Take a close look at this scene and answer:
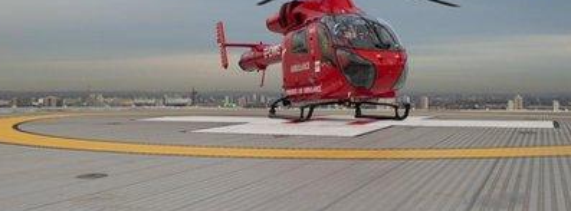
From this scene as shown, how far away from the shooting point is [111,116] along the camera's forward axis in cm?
1911

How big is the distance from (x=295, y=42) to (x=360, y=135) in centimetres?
486

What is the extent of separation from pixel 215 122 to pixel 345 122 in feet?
10.4

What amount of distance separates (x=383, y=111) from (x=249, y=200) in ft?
63.4

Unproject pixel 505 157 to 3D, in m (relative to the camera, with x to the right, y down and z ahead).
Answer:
(2.67, 0.63, 7.59)

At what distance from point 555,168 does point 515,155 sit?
3.99 ft

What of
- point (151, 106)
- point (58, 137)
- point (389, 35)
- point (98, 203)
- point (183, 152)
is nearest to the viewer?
point (98, 203)

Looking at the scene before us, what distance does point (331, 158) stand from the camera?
24.7ft

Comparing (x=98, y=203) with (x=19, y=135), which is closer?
(x=98, y=203)

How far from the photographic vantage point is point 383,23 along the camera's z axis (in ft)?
47.4

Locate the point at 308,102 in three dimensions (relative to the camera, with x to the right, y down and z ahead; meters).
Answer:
(0.56, -0.07, 15.19)

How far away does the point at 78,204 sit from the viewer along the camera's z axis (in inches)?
178

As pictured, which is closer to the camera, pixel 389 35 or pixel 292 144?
pixel 292 144

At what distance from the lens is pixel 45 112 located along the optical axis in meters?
22.3

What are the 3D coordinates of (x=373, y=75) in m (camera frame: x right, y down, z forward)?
(1.93, -0.67, 13.77)

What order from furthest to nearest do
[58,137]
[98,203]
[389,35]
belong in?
[389,35] > [58,137] > [98,203]

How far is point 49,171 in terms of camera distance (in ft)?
20.6

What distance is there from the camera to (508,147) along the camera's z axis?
29.2 feet

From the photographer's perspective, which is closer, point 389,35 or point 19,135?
point 19,135

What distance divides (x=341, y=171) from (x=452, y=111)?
2048 centimetres

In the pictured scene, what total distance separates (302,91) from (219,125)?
2416 mm

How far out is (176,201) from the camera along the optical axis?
4648mm

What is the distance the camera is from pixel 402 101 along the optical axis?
15537mm
